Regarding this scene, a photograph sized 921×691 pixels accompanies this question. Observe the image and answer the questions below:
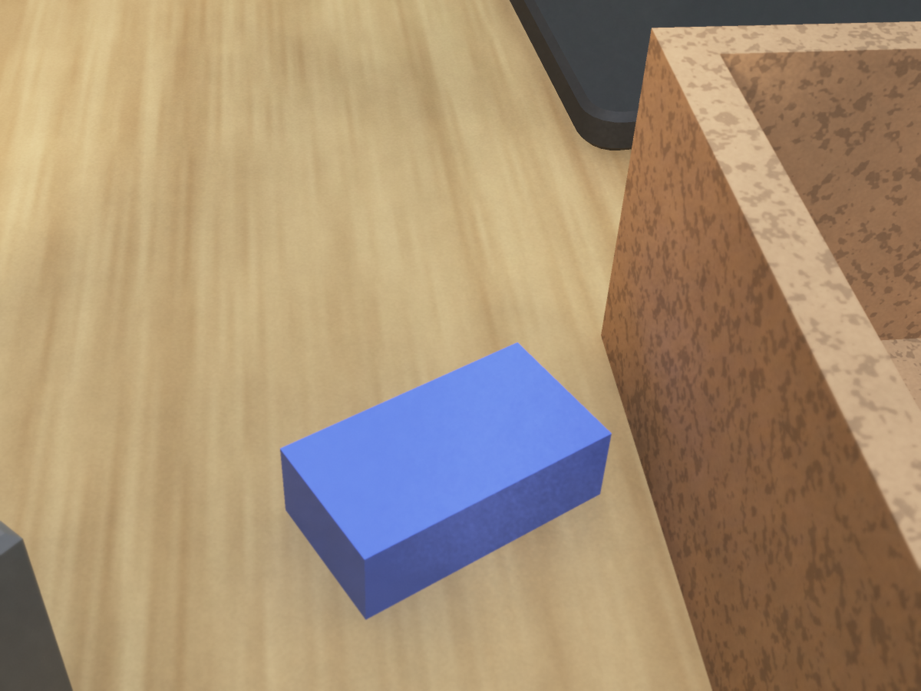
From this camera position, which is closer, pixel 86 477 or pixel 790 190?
pixel 790 190

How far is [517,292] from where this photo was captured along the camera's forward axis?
0.907ft

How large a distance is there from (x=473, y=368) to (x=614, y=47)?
0.472 ft

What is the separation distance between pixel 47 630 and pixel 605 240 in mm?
167

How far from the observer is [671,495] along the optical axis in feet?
0.72

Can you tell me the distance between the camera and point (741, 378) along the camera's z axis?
181mm

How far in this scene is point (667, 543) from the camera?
0.736 ft

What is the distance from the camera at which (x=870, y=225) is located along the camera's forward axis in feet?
0.79

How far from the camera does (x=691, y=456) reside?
207 mm

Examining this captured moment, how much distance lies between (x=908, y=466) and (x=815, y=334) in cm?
2.3

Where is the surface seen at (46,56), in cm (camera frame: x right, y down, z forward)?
(-11.9, -8.3, 34.5)

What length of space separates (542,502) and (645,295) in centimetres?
4.4

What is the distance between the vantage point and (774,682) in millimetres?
174

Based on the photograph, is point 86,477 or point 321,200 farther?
point 321,200

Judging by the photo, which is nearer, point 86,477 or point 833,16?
point 86,477

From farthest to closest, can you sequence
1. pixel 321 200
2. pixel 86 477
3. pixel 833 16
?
pixel 833 16, pixel 321 200, pixel 86 477

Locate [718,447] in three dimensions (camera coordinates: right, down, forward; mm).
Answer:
(41, 16, 192)

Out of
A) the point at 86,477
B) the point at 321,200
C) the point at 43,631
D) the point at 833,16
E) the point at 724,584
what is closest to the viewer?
the point at 43,631

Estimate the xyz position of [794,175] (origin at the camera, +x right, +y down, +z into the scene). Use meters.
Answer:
(0.064, -0.033, 0.231)

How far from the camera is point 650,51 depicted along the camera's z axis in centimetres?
21.8

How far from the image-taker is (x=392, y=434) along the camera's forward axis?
21.9 cm

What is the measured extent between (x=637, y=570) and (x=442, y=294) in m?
0.09

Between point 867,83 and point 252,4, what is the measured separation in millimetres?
215
